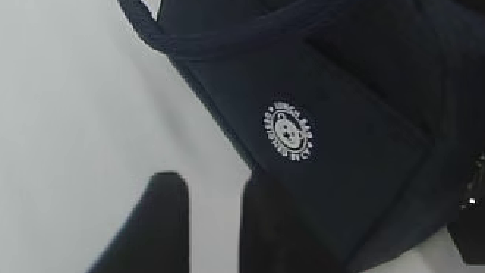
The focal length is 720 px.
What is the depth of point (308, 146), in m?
0.35
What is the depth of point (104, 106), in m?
0.48
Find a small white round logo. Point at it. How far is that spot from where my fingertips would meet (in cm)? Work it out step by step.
Where the fingertips would meet: pixel (214, 223), depth ≈ 12.0 cm
Small white round logo: pixel (286, 126), depth ≈ 36.3 cm
Ahead = object depth − fingertip depth = 36.3 − 12.0 = 24.3 cm
Right of the fingertips ≈ 4.1 cm
Down from the fingertips ≈ 1.5 cm
Distance = √(ahead² + right² + down²) = √(24.3² + 4.1² + 1.5²) = 24.7 cm
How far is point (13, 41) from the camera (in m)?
0.51
